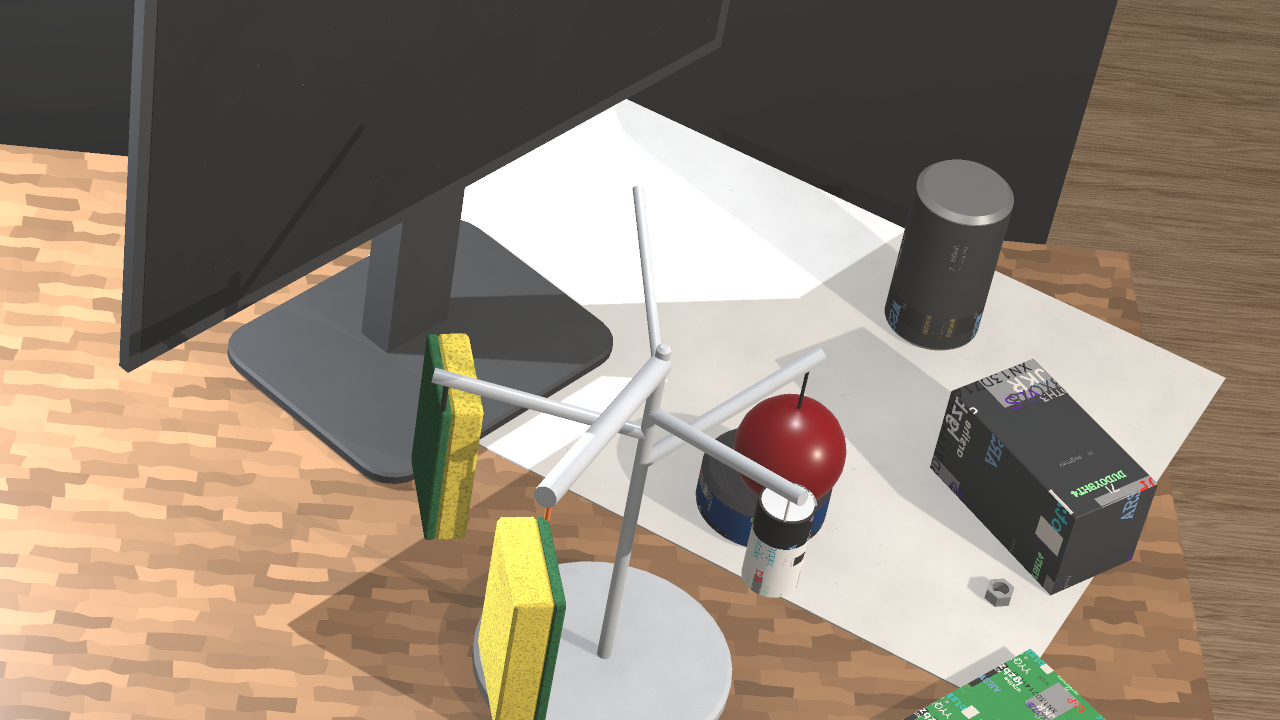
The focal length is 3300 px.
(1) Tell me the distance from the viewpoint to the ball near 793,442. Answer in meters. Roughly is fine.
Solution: 1.9
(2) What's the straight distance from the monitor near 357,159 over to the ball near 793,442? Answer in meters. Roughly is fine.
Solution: 0.3
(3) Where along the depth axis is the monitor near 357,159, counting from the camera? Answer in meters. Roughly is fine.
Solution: 2.0
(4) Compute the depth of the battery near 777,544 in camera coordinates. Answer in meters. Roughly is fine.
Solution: 1.8
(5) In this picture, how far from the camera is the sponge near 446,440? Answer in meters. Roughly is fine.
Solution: 1.9
